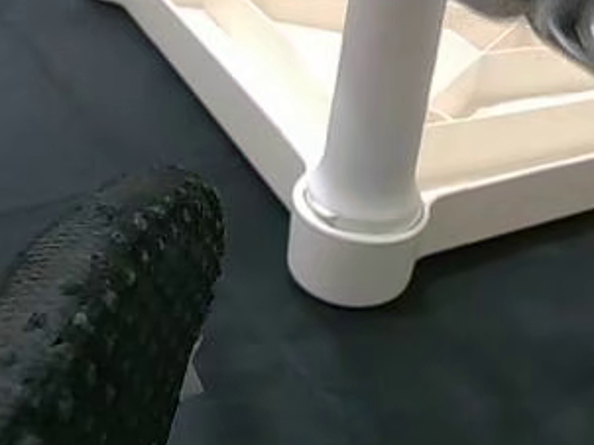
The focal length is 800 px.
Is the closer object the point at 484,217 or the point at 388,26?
the point at 388,26

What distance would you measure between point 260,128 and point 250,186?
0.03 meters

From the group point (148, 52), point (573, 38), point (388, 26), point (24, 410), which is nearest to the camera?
point (24, 410)

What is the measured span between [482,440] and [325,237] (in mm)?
83

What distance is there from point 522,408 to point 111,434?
21.3 cm

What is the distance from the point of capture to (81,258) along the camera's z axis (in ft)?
0.25

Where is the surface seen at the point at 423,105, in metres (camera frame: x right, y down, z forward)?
(0.043, -0.039, 0.268)

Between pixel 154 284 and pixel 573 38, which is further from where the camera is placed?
pixel 573 38

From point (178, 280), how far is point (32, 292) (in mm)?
19

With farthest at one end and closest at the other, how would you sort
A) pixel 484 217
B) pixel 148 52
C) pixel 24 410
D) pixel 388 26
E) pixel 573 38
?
pixel 148 52
pixel 484 217
pixel 388 26
pixel 573 38
pixel 24 410

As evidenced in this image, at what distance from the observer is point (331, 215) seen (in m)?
0.28

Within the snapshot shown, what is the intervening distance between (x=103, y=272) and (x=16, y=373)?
1.3 centimetres

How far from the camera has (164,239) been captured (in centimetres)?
8.6

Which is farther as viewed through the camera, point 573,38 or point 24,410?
point 573,38

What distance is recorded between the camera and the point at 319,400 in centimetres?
25.7

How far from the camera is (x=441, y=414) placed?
0.26 metres

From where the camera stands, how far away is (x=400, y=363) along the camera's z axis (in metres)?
0.27

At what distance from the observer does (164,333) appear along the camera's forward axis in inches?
3.33

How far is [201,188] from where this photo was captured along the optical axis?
98 mm

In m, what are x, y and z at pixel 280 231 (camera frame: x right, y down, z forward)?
(-0.006, 0.003, 0.325)

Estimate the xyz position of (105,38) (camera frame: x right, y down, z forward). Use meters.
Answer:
(-0.105, -0.102, 0.455)

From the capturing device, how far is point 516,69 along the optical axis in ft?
1.42

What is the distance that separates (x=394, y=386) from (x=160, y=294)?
19.2 centimetres
